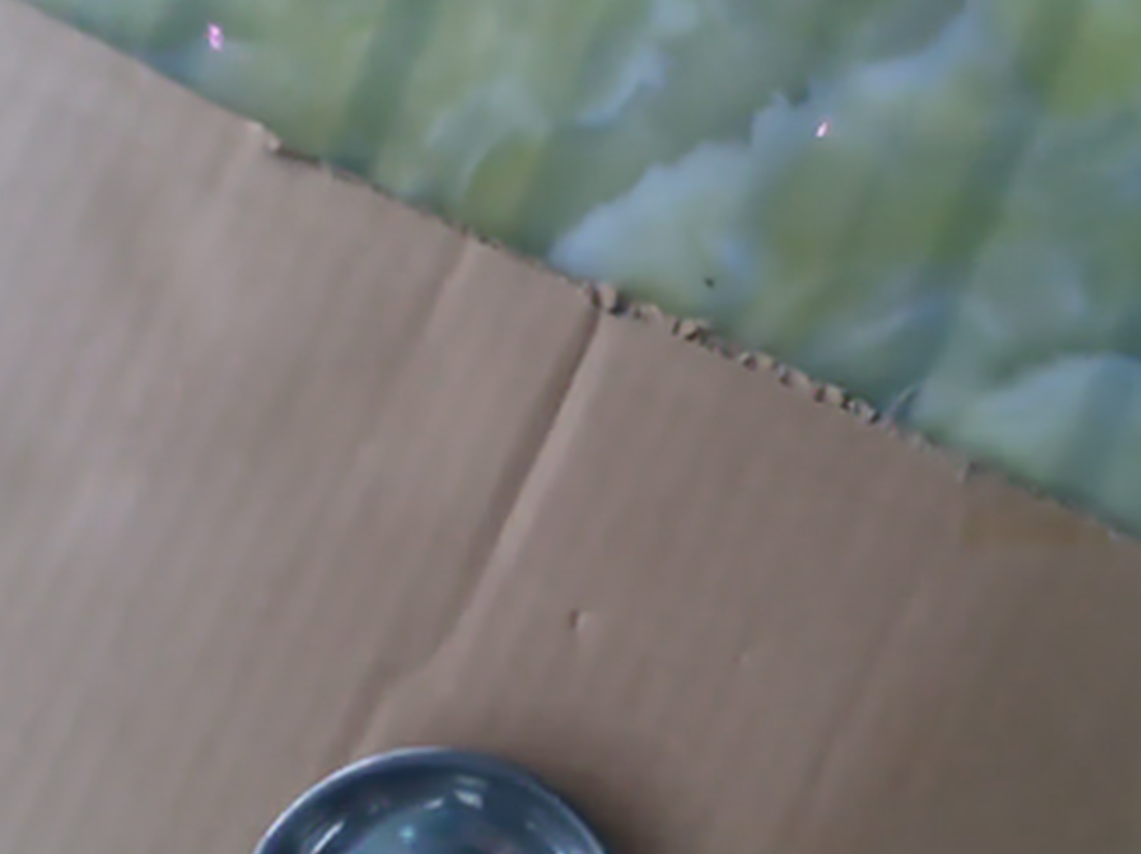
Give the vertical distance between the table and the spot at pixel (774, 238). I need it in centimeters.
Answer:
0.0 cm
